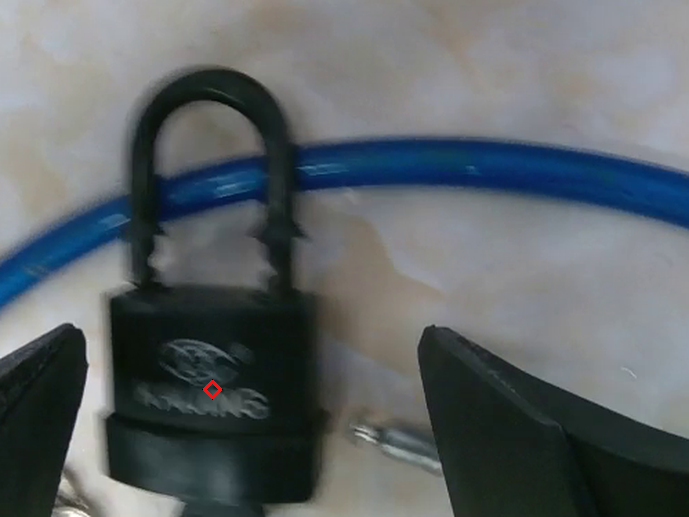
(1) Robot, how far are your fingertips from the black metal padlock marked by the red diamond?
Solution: 0.020 meters
